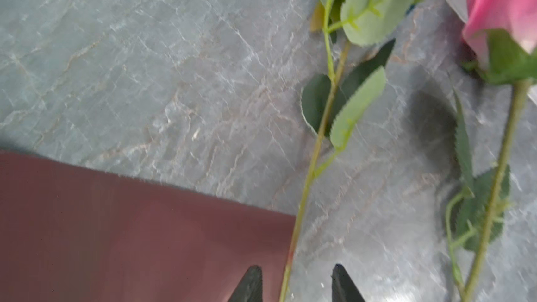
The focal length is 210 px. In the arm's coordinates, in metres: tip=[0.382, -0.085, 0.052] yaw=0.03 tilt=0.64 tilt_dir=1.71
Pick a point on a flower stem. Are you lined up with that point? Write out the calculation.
Flower stem: pixel (520, 86)
Going straight down, the gripper lands at: (300, 255)
Gap right in the picture ≈ 0.126 m
Gap up in the picture ≈ 0.092 m
Picture right, in the arm's axes = (cos(yaw), sin(yaw)) = (cos(0.03), sin(0.03)) = (1.000, 0.030)
Picture up, in the arm's axes = (-sin(yaw), cos(yaw)) = (-0.030, 1.000)
Move = gap right × picture right + gap up × picture up = 0.126 × (1.000, 0.030) + 0.092 × (-0.030, 1.000) = (0.123, 0.096) m
New position = tip + move = (0.382, -0.085) + (0.123, 0.096) = (0.505, 0.011) m
Distance to move = √(0.123² + 0.096²) = 0.156 m
Lined up (within 0.02 m)? 0.156 ≥ 0.02, so no
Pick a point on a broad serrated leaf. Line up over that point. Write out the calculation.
Broad serrated leaf: pixel (366, 94)
Going straight down, the gripper lands at: (300, 255)
Gap right in the picture ≈ 0.037 m
Gap up in the picture ≈ 0.084 m
Picture right, in the arm's axes = (cos(yaw), sin(yaw)) = (cos(0.03), sin(0.03)) = (1.000, 0.030)
Picture up, in the arm's axes = (-sin(yaw), cos(yaw)) = (-0.030, 1.000)
Move = gap right × picture right + gap up × picture up = 0.037 × (1.000, 0.030) + 0.084 × (-0.030, 1.000) = (0.034, 0.085) m
New position = tip + move = (0.382, -0.085) + (0.034, 0.085) = (0.416, 0.000) m
Distance to move = √(0.034² + 0.085²) = 0.092 m
Already lined up (within 0.02 m)? 0.092 ≥ 0.02, so no
